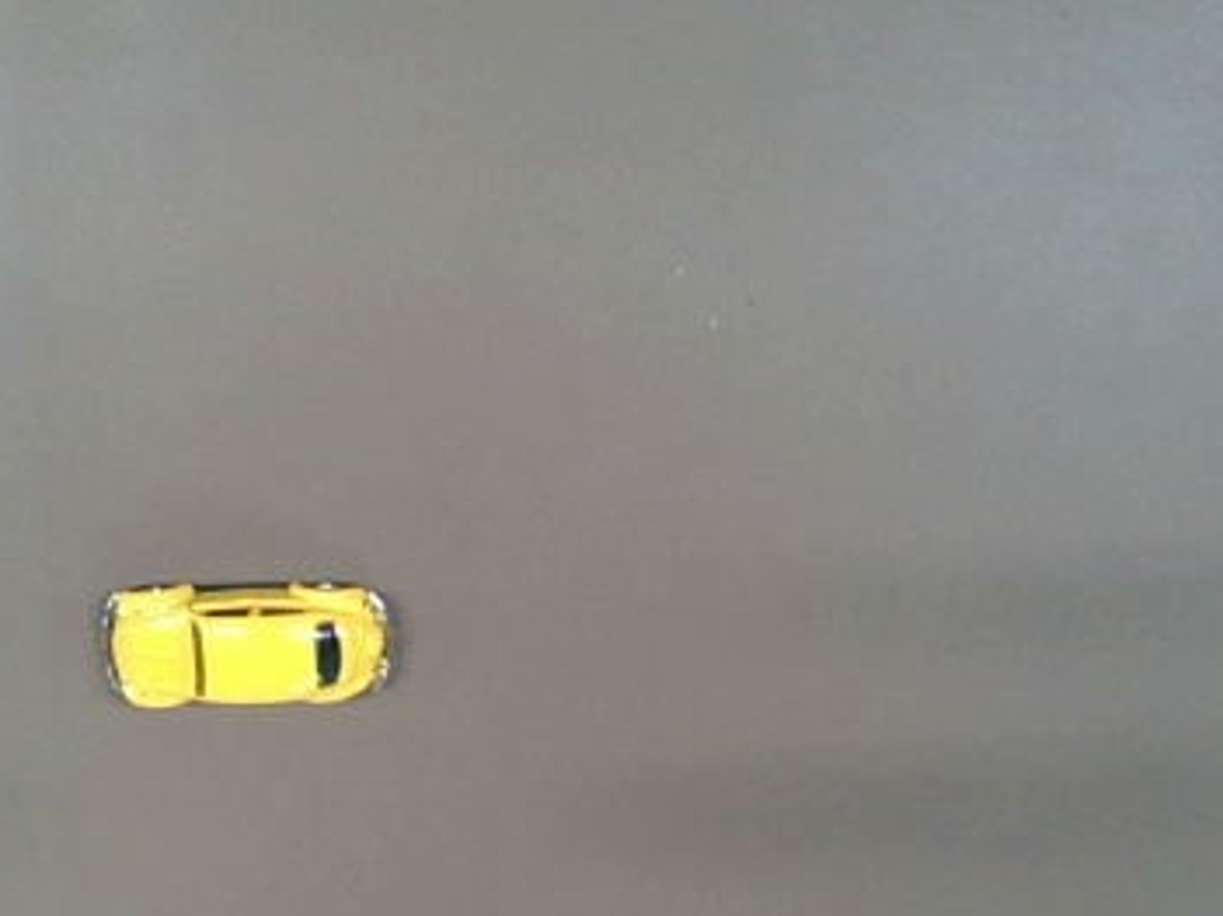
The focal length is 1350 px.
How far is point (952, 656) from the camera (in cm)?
54.0
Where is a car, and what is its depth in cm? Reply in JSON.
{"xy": [186, 646], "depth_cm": 51.4}
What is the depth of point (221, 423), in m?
0.520
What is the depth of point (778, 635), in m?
0.538
